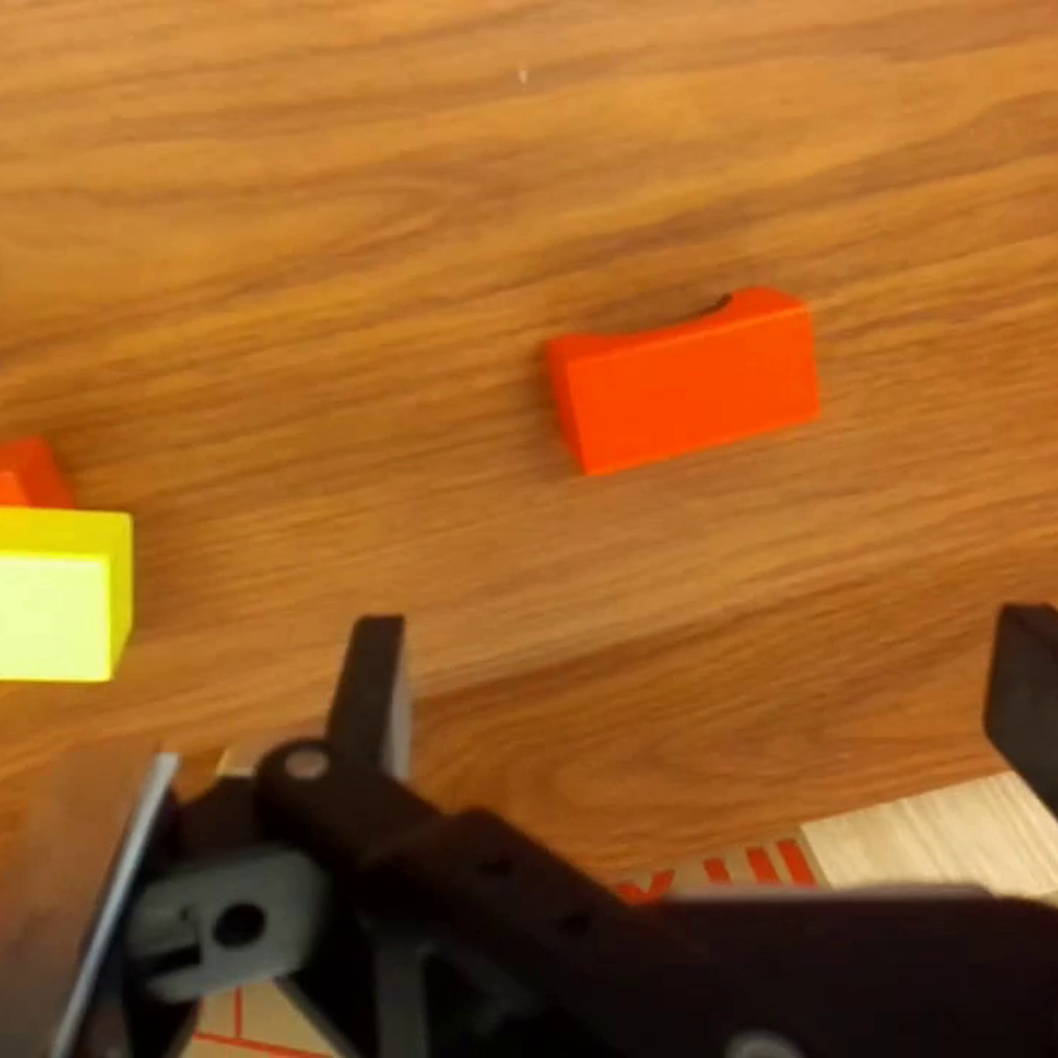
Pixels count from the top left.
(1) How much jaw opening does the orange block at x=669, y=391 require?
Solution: Somewhere near 2.9 cm.
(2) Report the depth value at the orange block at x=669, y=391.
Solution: Approximately 25.0 cm.
